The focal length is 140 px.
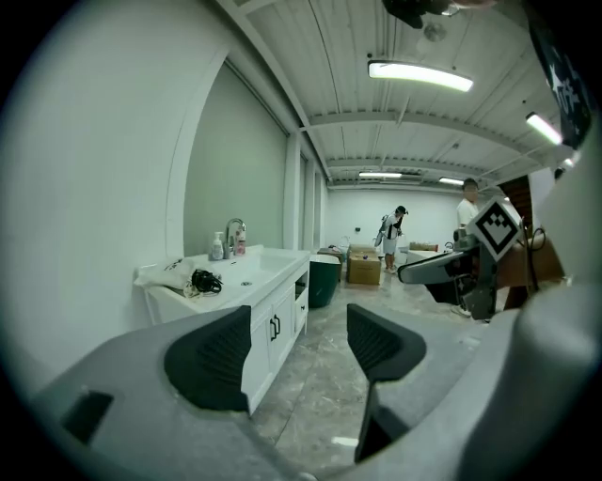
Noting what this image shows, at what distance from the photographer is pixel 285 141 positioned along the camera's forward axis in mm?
2024

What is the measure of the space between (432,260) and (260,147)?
1760 millimetres

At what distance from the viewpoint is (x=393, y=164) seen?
10.034ft

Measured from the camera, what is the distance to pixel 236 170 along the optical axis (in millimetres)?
1118

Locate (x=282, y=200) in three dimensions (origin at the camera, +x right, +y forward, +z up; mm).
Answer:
(-276, 2053, 561)

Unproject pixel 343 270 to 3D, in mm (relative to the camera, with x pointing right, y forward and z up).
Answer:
(993, 3204, -747)

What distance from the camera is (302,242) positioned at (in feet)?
9.807

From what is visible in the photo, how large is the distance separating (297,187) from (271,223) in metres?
0.798

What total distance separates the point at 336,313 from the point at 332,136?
10.478 ft

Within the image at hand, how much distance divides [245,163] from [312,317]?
68.70 inches

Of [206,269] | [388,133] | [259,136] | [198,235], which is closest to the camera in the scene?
[206,269]

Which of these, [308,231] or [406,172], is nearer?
[308,231]

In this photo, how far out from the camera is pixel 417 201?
12.736ft

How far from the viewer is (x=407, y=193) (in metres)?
3.968

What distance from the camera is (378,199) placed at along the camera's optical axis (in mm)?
4230

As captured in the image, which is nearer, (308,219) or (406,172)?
(308,219)

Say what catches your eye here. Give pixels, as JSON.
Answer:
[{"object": "bag", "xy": [168, 275]}]

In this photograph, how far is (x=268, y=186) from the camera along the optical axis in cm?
165.6
